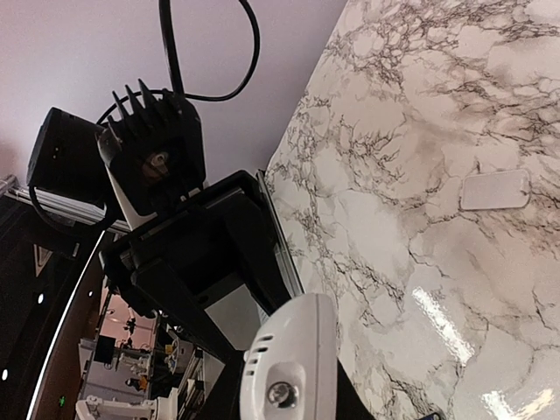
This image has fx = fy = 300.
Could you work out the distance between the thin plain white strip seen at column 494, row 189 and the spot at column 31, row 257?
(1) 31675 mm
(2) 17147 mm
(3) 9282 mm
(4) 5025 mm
4

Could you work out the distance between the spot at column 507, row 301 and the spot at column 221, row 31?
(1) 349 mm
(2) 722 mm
2

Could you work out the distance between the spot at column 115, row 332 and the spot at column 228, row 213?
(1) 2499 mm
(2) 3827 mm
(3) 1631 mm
2

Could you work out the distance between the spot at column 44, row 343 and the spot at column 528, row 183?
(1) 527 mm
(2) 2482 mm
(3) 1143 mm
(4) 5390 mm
4

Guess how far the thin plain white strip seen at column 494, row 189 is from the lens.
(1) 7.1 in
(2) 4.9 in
1

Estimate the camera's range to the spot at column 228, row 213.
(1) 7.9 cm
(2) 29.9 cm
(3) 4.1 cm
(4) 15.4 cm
4

